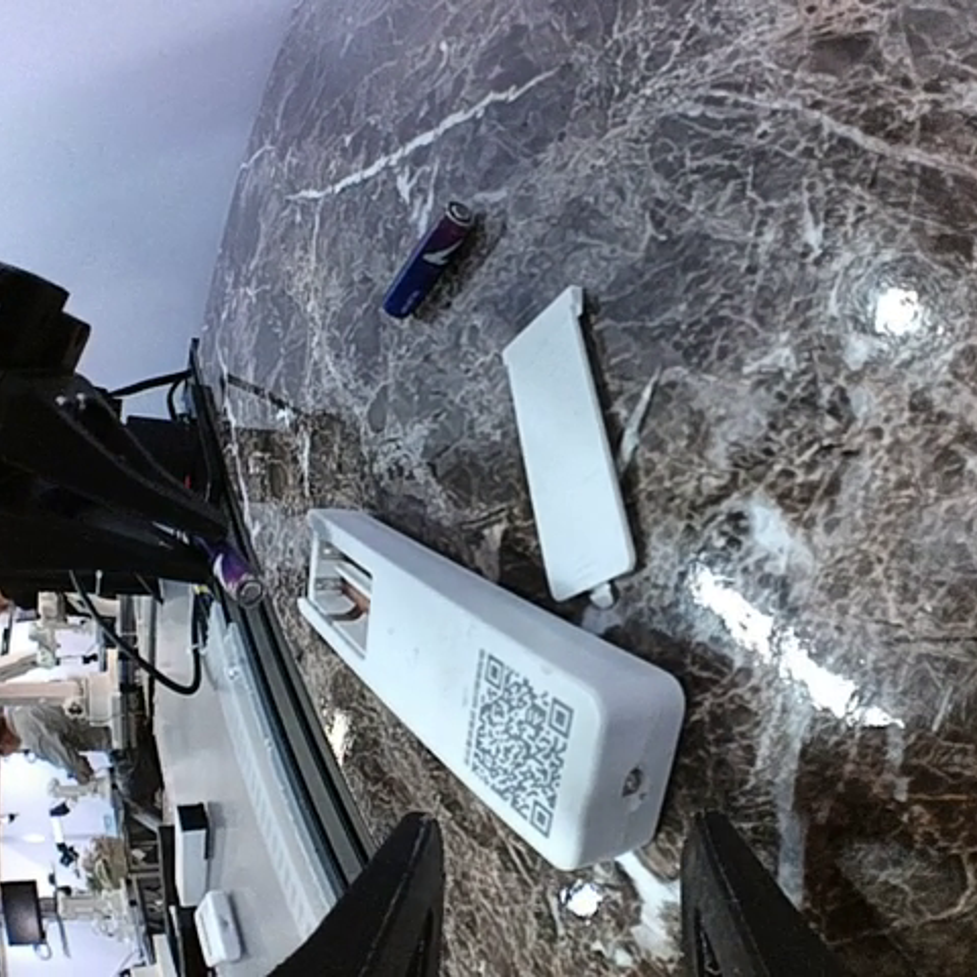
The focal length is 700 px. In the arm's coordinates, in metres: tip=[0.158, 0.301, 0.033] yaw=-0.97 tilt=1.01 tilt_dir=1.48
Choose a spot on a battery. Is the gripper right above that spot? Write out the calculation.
Battery: at (430, 259)
Spot straight below the gripper: (631, 823)
Gap right in the picture ≈ -0.086 m
Gap up in the picture ≈ 0.128 m
Picture right, in the arm's axes = (cos(yaw), sin(yaw)) = (cos(-0.97), sin(-0.97)) = (0.565, -0.825)
Picture up, in the arm's axes = (-sin(yaw), cos(yaw)) = (0.825, 0.565)
Move = gap right × picture right + gap up × picture up = -0.086 × (0.565, -0.825) + 0.128 × (0.825, 0.565) = (0.057, 0.143) m
New position = tip + move = (0.158, 0.301) + (0.057, 0.143) = (0.215, 0.444) m
Distance to move = √(0.057² + 0.143²) = 0.154 m
Lined up (within 0.02 m)? 0.154 ≥ 0.02, so no
